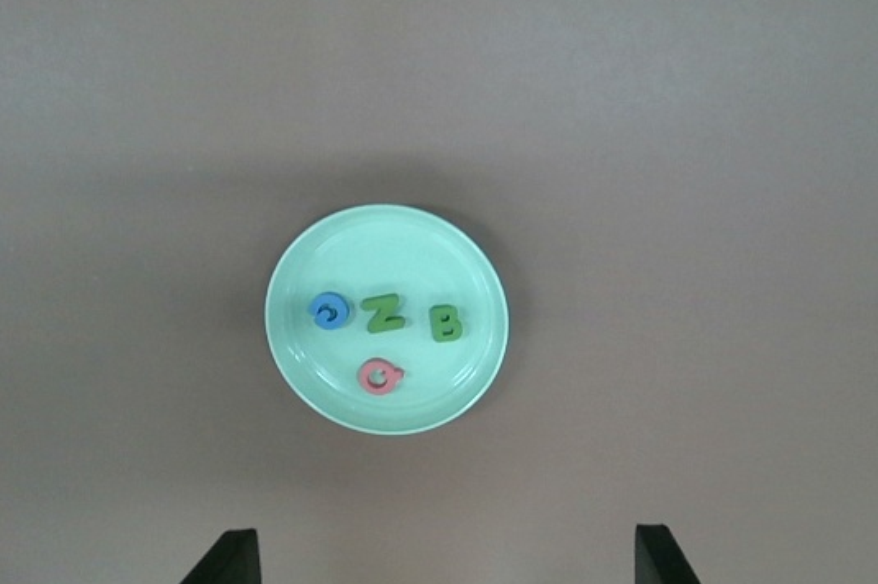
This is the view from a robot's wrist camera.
**Question:** Give the straight-line distance between the mint green plate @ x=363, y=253 and the tool tip.
**Answer:** 38.4cm in a straight line.

